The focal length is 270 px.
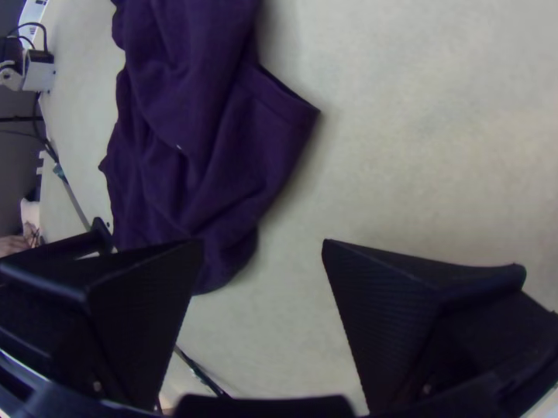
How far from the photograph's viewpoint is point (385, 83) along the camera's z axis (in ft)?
0.453

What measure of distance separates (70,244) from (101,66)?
0.218 m

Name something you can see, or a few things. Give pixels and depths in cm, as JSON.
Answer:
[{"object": "shirt", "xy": [203, 138], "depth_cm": 16.0}]

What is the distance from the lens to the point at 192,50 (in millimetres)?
147

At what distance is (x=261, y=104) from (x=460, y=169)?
13.1 cm

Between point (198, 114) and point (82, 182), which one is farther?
point (82, 182)

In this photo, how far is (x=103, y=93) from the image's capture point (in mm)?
237

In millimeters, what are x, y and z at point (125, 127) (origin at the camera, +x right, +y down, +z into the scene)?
(-140, -71, 205)

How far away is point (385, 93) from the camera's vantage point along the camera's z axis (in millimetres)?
140

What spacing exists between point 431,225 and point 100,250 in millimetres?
349

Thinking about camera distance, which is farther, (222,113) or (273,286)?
(273,286)

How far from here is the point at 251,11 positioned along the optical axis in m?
0.141

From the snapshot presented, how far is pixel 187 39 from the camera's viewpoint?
0.516ft

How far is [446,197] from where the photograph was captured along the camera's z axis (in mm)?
141

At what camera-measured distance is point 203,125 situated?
0.516 ft

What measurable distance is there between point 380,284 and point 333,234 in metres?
0.108

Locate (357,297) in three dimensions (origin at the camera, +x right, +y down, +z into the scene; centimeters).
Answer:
(2.5, 2.9, 7.9)

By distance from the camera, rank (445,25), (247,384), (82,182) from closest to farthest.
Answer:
(445,25), (247,384), (82,182)
